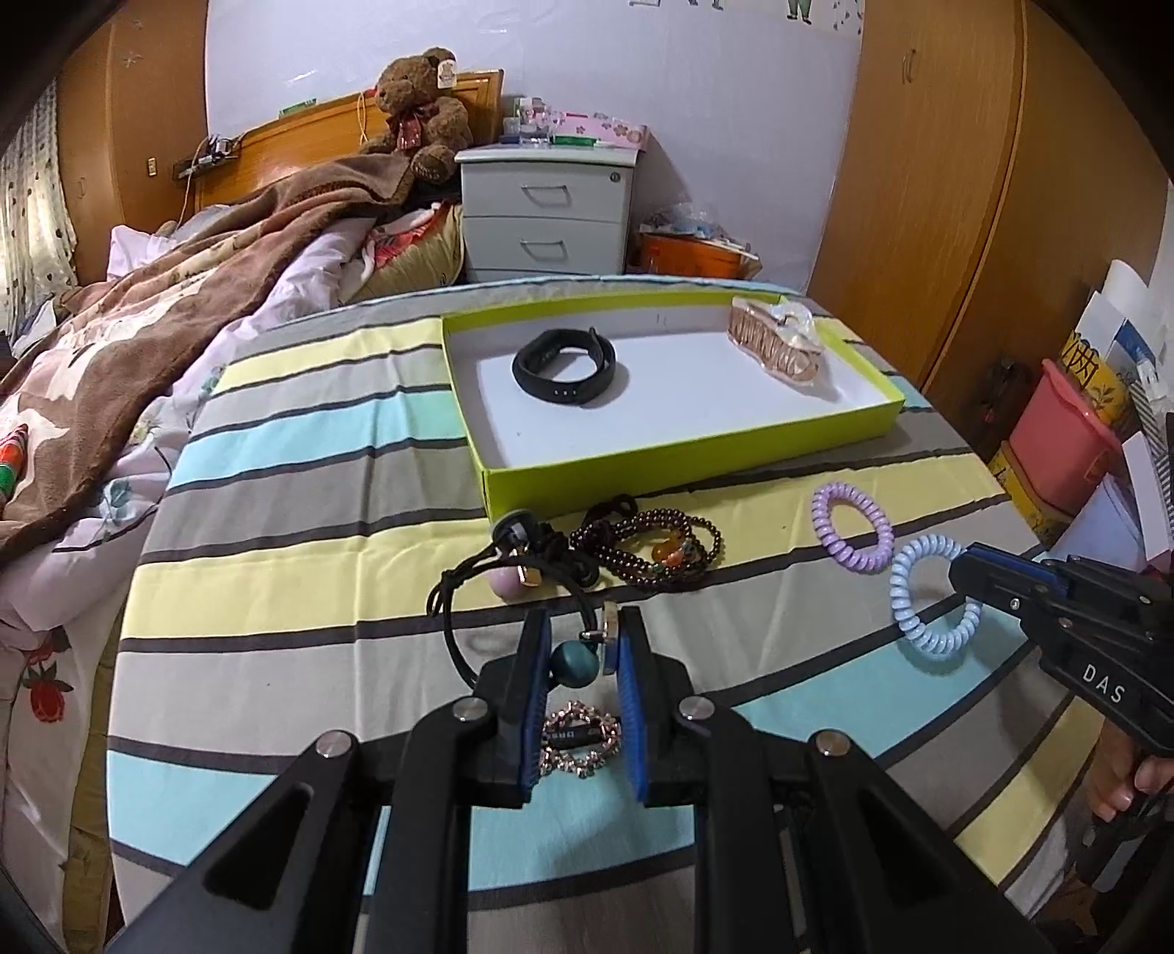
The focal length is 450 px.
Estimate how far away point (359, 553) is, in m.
0.18
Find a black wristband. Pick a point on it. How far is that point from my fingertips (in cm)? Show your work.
Where the fingertips would meet: at (579, 622), depth ≈ 13.1 cm
Black wristband: at (544, 349), depth ≈ 26.1 cm
Forward = object depth − fingertip depth = 26.1 − 13.1 = 13.0 cm
Right of the fingertips ≈ -2.2 cm
Down from the fingertips ≈ -12.9 cm
Straight-line distance = √(forward² + right² + down²) = √(13.0² + (-2.2)² + (-12.9)²) = 18.4 cm
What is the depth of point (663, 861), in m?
0.11
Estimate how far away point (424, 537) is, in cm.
18.6
